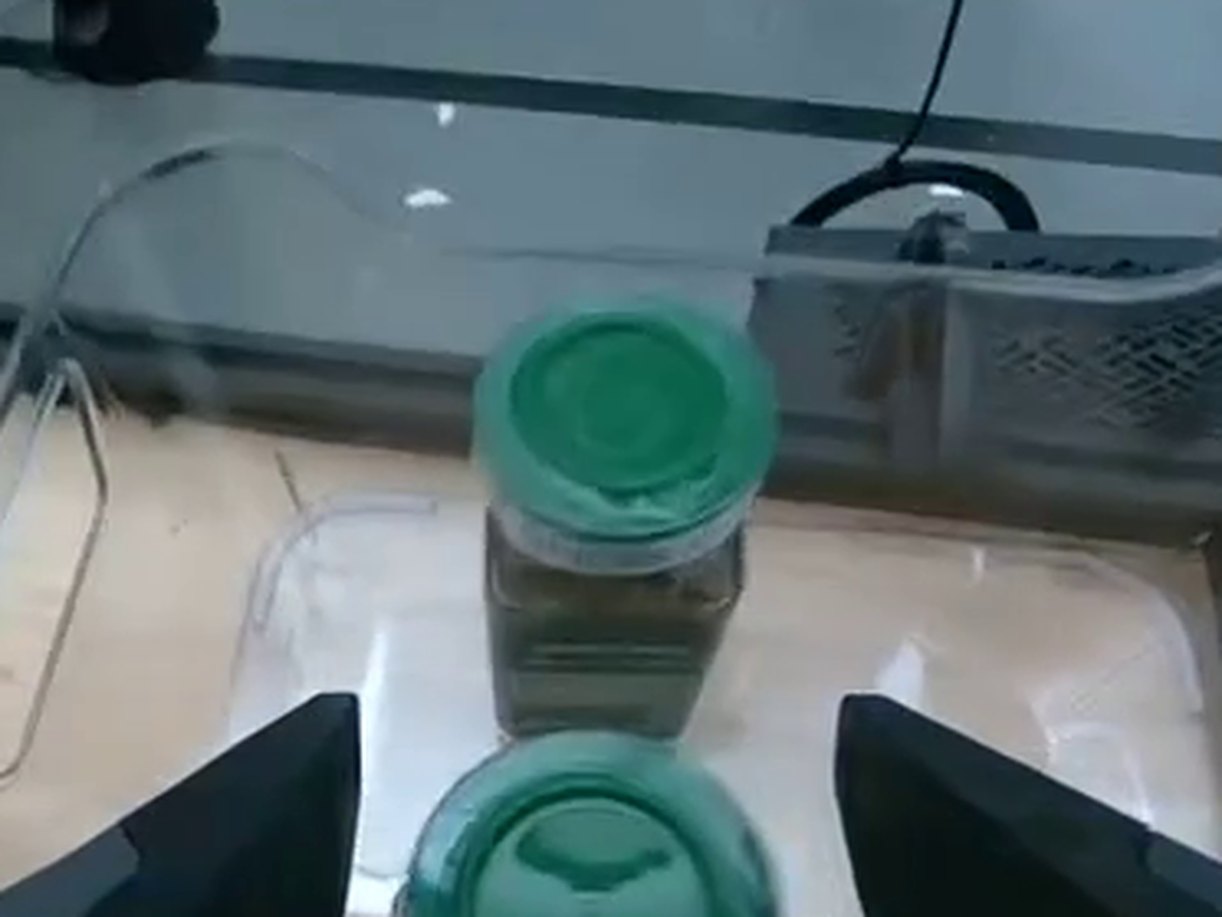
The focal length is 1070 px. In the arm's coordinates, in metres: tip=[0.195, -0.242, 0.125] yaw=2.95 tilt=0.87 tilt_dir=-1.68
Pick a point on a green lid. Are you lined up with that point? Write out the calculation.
Green lid: pixel (592, 895)
Where the gripper would land if lowered vertically: (600, 809)
Offset right in the image ≈ -0.001 m
Offset up in the image ≈ -0.010 m
Image right, in the arm's axes = (cos(yaw), sin(yaw)) = (cos(2.95), sin(2.95)) = (-0.982, 0.190)
Image up, in the arm's axes = (-sin(yaw), cos(yaw)) = (-0.190, -0.982)
Move = offset right × image right + offset up × image up = -0.001 × (-0.982, 0.190) + (-0.010) × (-0.190, -0.982) = (0.003, 0.010) m
Goal = tip + move = (0.195, -0.242) + (0.003, 0.010) = (0.198, -0.232) m
Length of the move = √(0.003² + 0.010²) = 0.010 m
Lined up (within 0.02 m)? 0.010 < 0.02, so yes
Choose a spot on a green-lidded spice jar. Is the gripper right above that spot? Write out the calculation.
Green-lidded spice jar: pixel (629, 396)
Where the gripper would land if lowered vertically: (600, 809)
Offset right in the image ≈ 0.007 m
Offset up in the image ≈ 0.063 m
Image right, in the arm's axes = (cos(yaw), sin(yaw)) = (cos(2.95), sin(2.95)) = (-0.982, 0.190)
Image up, in the arm's axes = (-sin(yaw), cos(yaw)) = (-0.190, -0.982)
Move = offset right × image right + offset up × image up = 0.007 × (-0.982, 0.190) + 0.063 × (-0.190, -0.982) = (-0.019, -0.061) m
Goal = tip + move = (0.195, -0.242) + (-0.019, -0.061) = (0.176, -0.303) m
Length of the move = √((-0.019)² + (-0.061)²) = 0.064 m
Lined up (within 0.02 m)? 0.064 ≥ 0.02, so no
